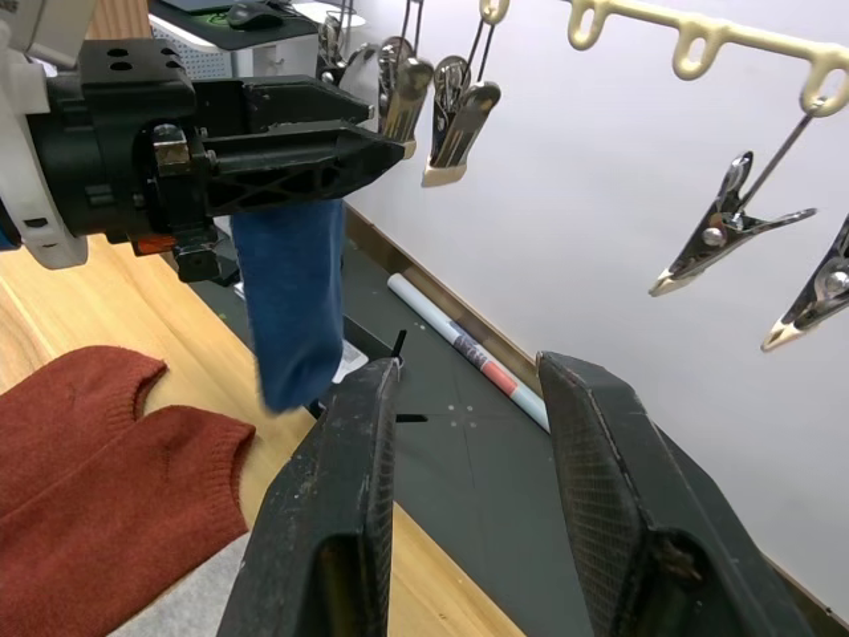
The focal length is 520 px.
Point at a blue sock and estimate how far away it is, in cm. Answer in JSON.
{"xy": [287, 246], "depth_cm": 21.7}
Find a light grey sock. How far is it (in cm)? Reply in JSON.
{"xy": [190, 611], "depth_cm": 24.4}
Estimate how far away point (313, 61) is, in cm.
105.6
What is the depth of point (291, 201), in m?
0.184
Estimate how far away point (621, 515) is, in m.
0.063
